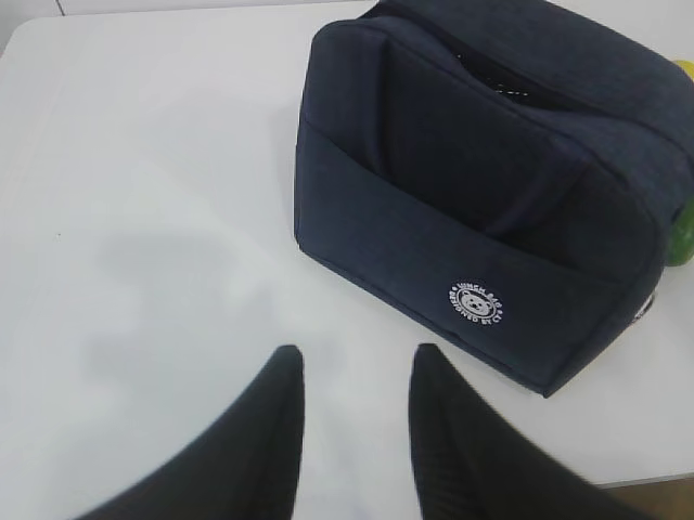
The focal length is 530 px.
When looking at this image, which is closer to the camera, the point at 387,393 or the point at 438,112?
the point at 438,112

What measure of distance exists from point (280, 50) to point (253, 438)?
0.389 meters

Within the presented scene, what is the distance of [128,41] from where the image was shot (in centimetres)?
42.5

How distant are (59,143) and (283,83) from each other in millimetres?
157

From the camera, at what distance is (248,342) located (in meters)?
0.267

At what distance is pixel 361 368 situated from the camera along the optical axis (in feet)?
0.851

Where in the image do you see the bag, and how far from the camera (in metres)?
(488, 184), 0.178 metres

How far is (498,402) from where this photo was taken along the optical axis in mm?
250

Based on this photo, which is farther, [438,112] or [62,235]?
[62,235]

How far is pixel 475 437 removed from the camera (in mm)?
80

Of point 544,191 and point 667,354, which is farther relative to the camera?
point 667,354

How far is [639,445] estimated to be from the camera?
0.238 metres

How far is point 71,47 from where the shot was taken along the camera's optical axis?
420mm

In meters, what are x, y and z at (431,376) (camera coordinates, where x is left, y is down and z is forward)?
(-0.016, 0.025, 0.100)

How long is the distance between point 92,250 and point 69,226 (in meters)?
0.024

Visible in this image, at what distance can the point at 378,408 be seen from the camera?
0.248 meters

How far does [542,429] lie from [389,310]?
0.295 ft

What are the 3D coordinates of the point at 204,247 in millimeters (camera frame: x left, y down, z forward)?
(80, 3, 301)
